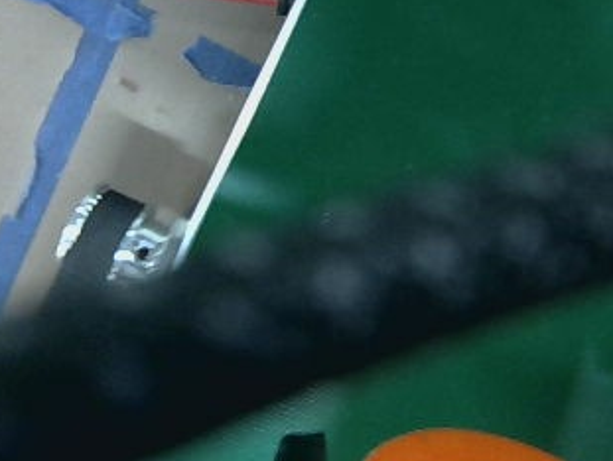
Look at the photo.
* **camera-to-spot at pixel column 310, row 140 distance:** 17.4 cm
* **the spot at pixel column 91, row 73 or the spot at pixel column 115, row 412 farther away:** the spot at pixel column 91, row 73
* **true distance the spot at pixel column 168, row 440 to the spot at pixel column 310, row 140:** 5.9 cm
* **the spot at pixel column 30, row 83 behind the spot at pixel column 468, row 249 (depth):** 9.5 cm
* **depth at the spot at pixel column 556, row 58:** 16.4 cm
* **the spot at pixel column 168, row 440 distance from lens:** 15.2 cm
